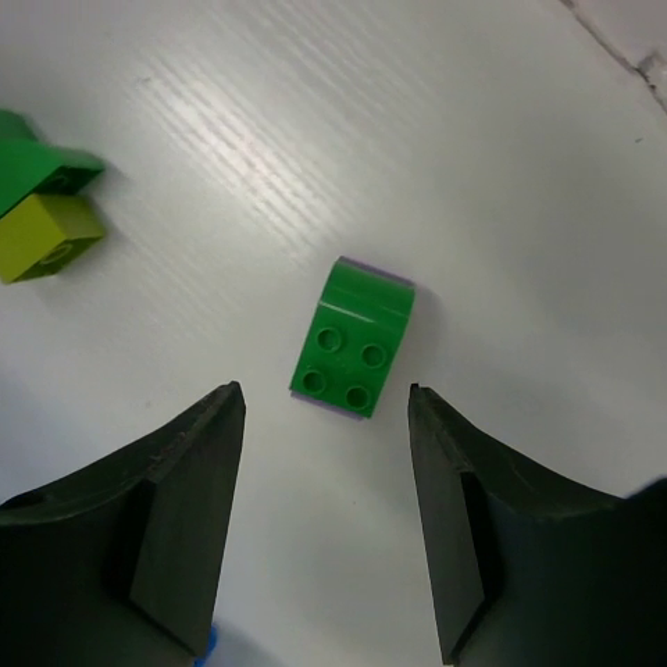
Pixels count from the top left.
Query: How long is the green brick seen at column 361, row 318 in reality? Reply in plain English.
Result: Measured along its longest side, the green brick seen at column 361, row 318 is about 4.9 centimeters.
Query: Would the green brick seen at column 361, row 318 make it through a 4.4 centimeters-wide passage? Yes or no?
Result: yes
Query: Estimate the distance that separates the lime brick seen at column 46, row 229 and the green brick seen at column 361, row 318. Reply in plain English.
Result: The distance from the lime brick seen at column 46, row 229 to the green brick seen at column 361, row 318 is 11.9 centimeters.
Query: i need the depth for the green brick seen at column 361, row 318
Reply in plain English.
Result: In this image, the depth of the green brick seen at column 361, row 318 is roughly 18.7 centimeters.
